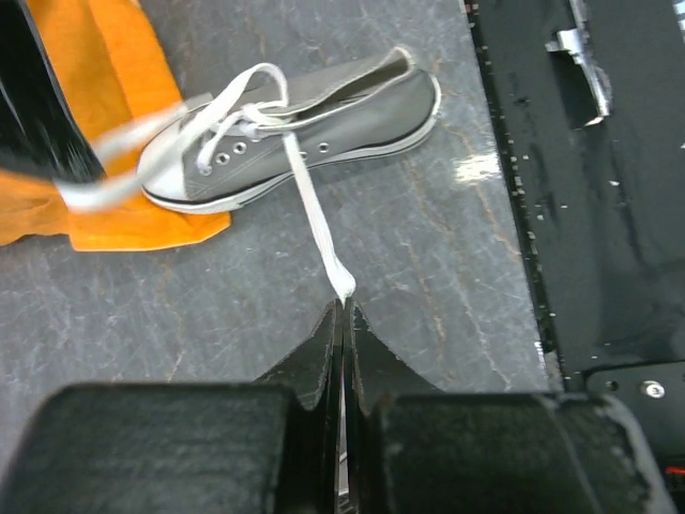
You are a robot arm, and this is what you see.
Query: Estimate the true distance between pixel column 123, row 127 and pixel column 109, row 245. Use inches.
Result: Roughly 4.0 in
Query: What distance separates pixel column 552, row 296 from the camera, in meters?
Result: Roughly 0.279 m
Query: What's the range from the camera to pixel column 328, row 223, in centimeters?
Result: Roughly 33.4 cm
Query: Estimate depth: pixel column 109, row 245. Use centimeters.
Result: Roughly 36.1 cm
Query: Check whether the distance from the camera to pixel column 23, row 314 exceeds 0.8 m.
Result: No
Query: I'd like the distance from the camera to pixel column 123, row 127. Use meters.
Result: Roughly 0.357 m
